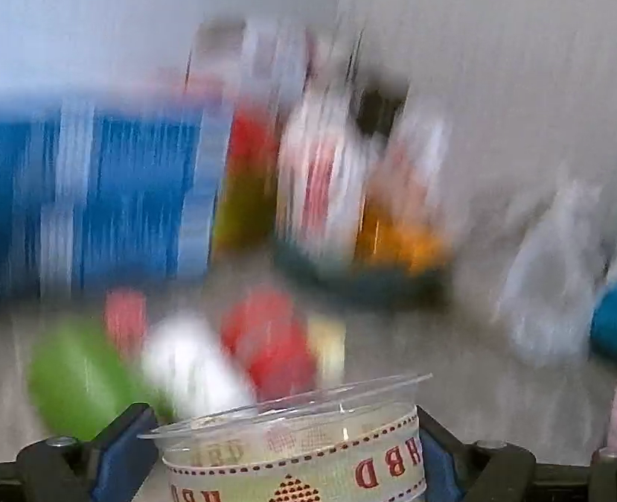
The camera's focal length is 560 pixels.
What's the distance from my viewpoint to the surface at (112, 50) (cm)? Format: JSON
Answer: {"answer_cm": 76.3}
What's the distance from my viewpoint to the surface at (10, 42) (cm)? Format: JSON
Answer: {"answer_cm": 63.0}
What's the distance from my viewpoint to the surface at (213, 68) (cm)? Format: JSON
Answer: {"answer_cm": 86.1}
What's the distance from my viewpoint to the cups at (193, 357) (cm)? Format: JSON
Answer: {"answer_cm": 37.7}
